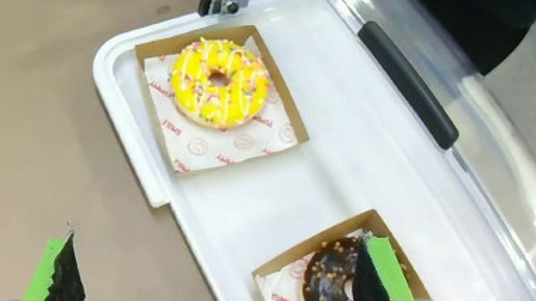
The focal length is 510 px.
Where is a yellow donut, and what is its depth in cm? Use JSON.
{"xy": [220, 82], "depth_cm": 47.9}
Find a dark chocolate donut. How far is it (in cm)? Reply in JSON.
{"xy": [332, 265], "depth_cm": 38.8}
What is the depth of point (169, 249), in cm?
41.8
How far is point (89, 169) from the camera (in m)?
0.45
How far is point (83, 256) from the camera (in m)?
0.41
